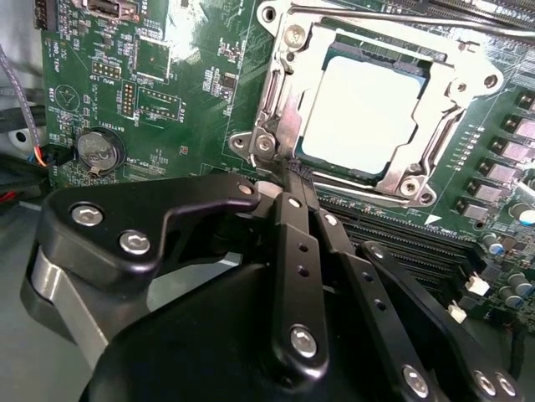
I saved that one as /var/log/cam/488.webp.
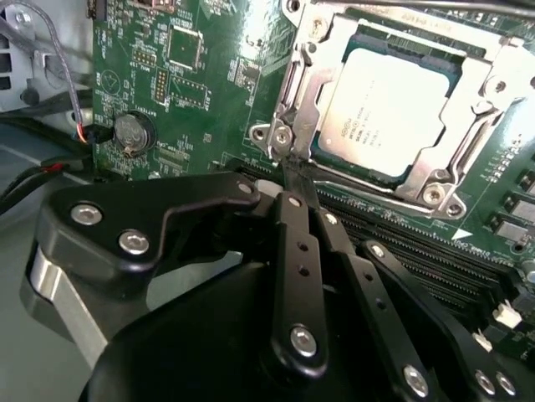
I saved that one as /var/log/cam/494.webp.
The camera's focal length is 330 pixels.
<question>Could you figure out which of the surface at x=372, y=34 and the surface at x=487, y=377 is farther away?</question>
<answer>the surface at x=372, y=34</answer>
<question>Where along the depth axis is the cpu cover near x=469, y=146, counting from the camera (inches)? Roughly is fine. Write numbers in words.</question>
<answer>five inches</answer>
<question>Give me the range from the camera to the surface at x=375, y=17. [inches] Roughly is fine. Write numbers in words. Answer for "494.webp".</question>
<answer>five inches</answer>
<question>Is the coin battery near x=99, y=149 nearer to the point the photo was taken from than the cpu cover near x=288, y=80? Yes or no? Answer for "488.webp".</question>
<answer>no</answer>
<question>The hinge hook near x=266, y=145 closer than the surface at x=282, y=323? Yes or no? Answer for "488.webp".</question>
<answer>no</answer>
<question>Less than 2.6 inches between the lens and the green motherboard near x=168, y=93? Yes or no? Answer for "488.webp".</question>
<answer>no</answer>
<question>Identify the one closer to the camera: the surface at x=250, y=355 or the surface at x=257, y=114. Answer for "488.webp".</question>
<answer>the surface at x=250, y=355</answer>
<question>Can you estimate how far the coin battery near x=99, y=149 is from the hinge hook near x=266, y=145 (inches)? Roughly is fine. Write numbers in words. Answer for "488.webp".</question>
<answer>three inches</answer>
